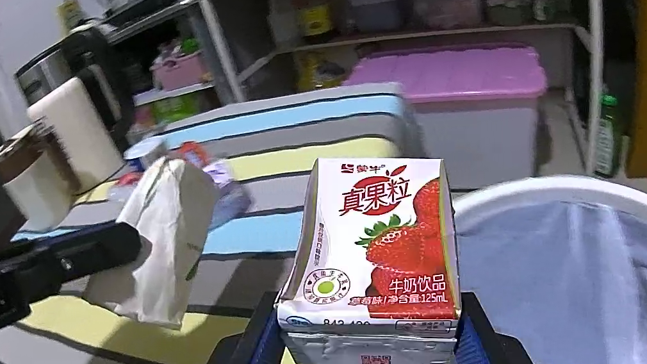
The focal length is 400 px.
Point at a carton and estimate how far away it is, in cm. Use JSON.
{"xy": [369, 298], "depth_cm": 10.6}
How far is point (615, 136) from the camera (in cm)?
90.1
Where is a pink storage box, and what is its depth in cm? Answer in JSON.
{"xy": [473, 99], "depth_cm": 85.7}
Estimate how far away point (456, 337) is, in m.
0.11
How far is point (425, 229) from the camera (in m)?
0.12
